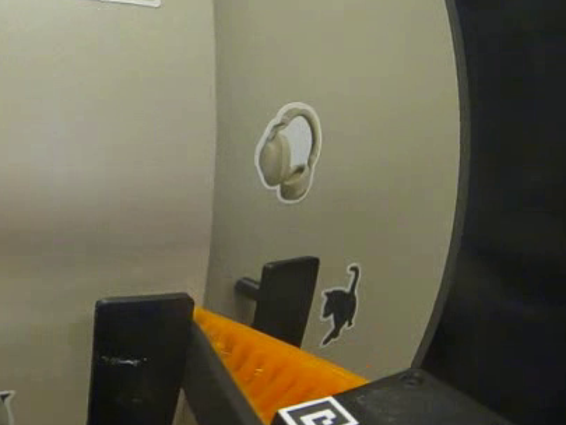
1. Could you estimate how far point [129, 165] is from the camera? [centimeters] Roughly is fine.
From the viewpoint of this photo, point [129, 165] is 15 centimeters away.
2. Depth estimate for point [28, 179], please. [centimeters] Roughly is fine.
From the lens, point [28, 179] is about 13 centimeters away.
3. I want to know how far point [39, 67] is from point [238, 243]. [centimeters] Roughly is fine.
From point [39, 67] to point [238, 243] it is 13 centimeters.
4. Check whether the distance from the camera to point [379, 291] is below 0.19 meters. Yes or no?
no
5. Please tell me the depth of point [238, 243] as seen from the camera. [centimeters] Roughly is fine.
Relative to the camera, point [238, 243] sits at a depth of 22 centimeters.
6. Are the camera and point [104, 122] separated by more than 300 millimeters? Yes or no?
no
